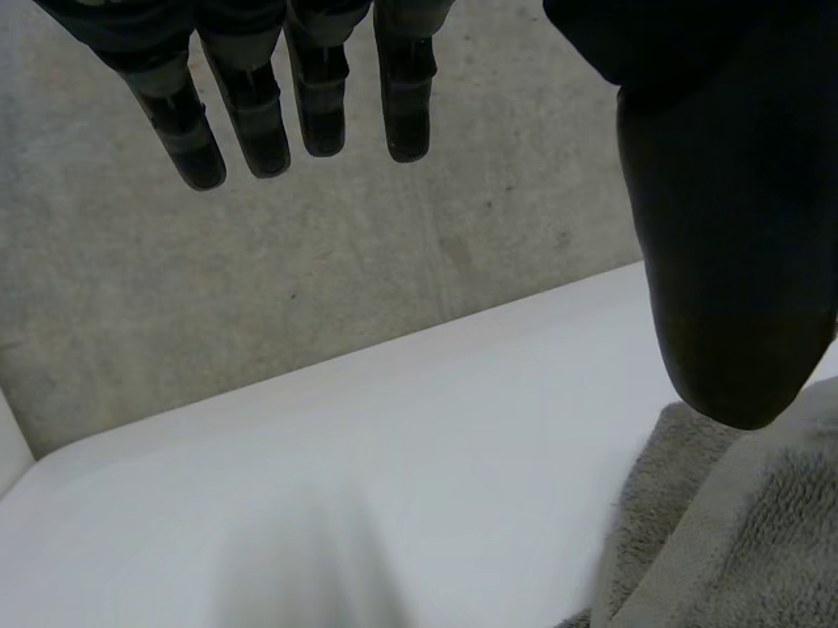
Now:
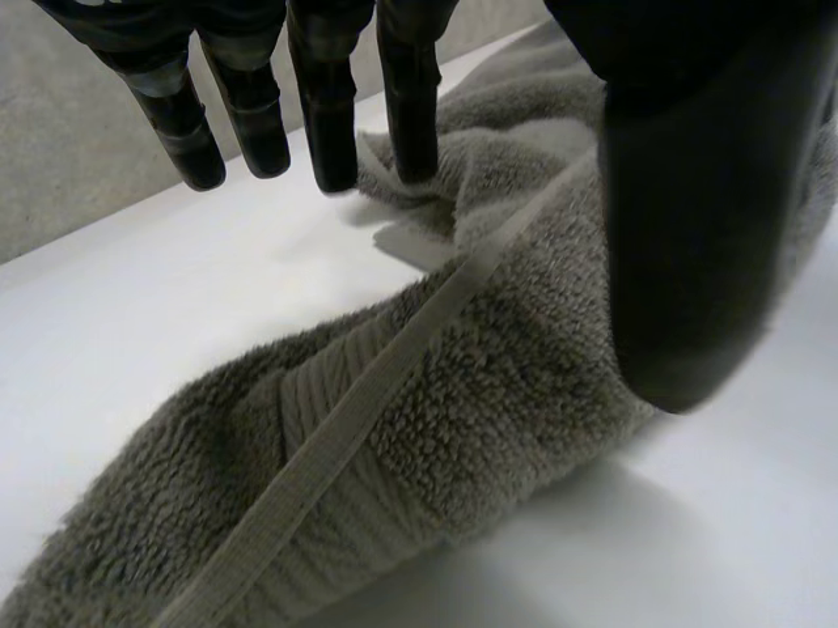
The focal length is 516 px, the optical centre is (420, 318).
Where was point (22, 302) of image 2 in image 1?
[316, 423]
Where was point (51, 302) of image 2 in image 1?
[342, 432]
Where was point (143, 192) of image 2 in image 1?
[398, 332]
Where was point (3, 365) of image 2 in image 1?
[317, 488]
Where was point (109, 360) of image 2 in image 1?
[408, 514]
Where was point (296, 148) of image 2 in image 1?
[540, 320]
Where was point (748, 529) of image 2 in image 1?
out of view
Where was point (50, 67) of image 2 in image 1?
[362, 232]
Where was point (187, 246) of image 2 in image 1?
[456, 408]
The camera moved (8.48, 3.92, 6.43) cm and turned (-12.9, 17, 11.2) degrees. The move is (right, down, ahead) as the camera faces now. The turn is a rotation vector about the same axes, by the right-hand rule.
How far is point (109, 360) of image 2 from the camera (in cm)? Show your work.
In image 1: (408, 514)
Lens distortion: small
With the camera's turn undone = (408, 514) rotated by (12.9, -17, -11.2) degrees = (282, 408)
Disparity in x = 282 - 109 = 173 px
Pixels from centre = 282 - 420 = -138 px
Depth = (focal length · move right - pixels from centre · move ahead) / disparity = (516 · 8.48 - (-138) · 6.43) / 173 = (4375.68 - (-887.34)) / 173 = 5263.02 / 173 = 30.4 cm
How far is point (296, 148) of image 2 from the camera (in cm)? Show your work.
In image 1: (540, 320)
Lens distortion: small
With the camera's turn undone = (540, 320) rotated by (12.9, -17, -11.2) degrees = (373, 194)
Disparity in x = 373 - 296 = 77 px
Pixels from centre = 373 - 420 = -47 px
Depth = (focal length · move right - pixels from centre · move ahead) / disparity = (516 · 8.48 - (-47) · 6.43) / 77 = (4375.68 - (-302.21)) / 77 = 4677.89 / 77 = 60.8 cm
